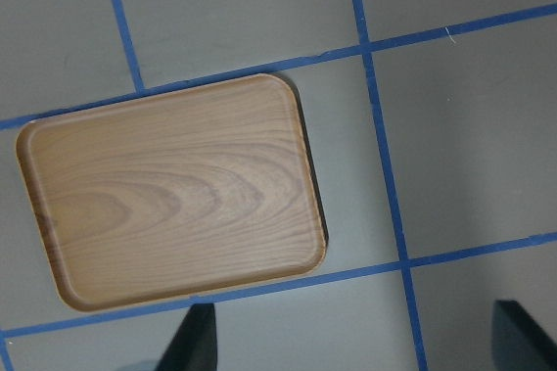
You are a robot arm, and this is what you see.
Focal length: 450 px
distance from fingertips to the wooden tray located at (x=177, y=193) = 0.376 m
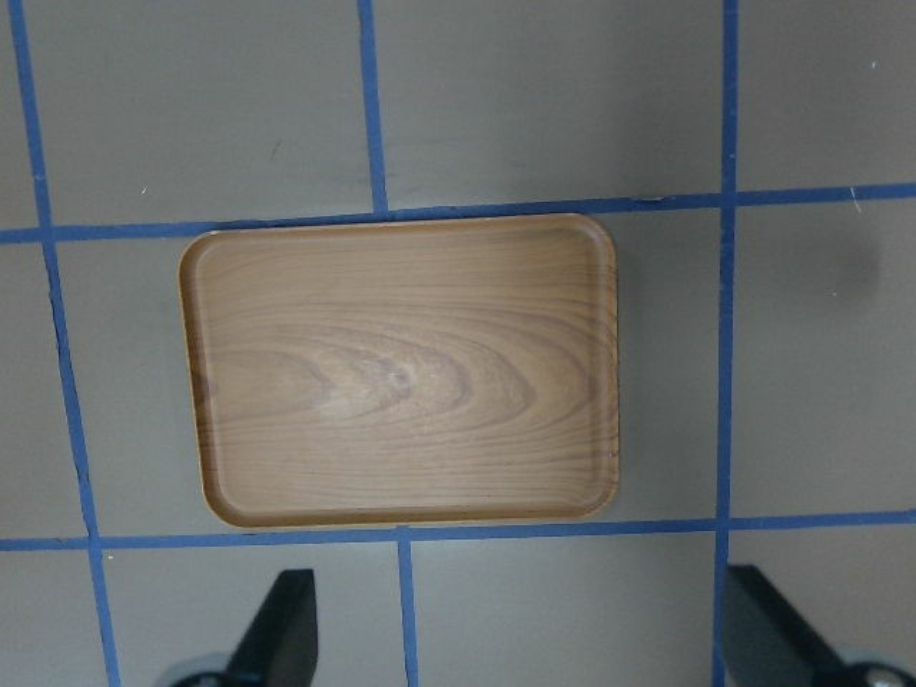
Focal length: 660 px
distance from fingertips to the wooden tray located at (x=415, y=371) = 0.330 m
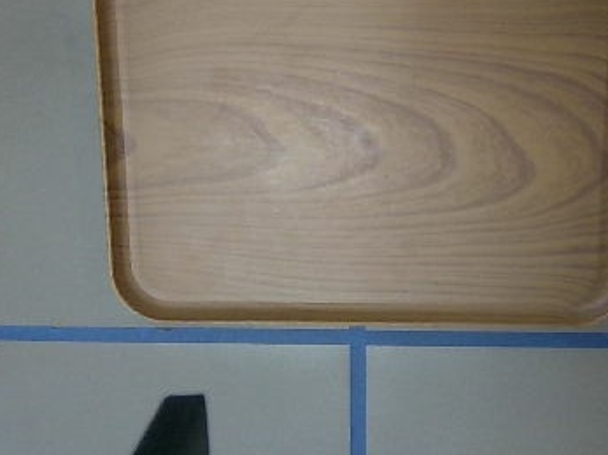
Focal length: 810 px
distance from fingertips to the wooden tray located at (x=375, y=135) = 0.318 m
